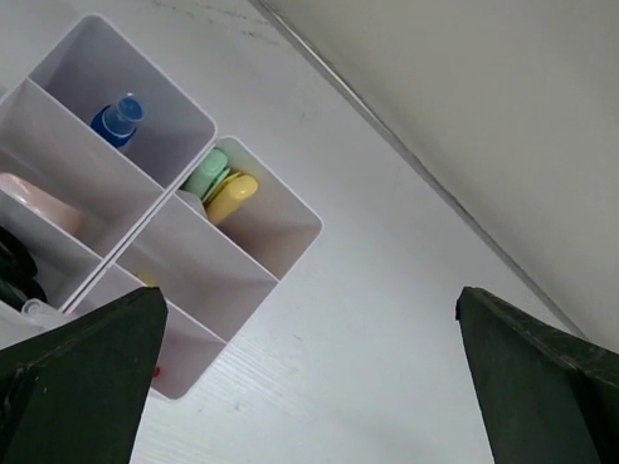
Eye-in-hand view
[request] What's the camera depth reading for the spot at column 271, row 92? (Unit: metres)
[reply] 0.52m
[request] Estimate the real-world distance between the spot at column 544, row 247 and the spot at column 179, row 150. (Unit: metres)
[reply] 0.58m
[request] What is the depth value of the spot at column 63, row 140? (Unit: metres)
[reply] 0.30m
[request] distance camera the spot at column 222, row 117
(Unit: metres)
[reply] 0.47m
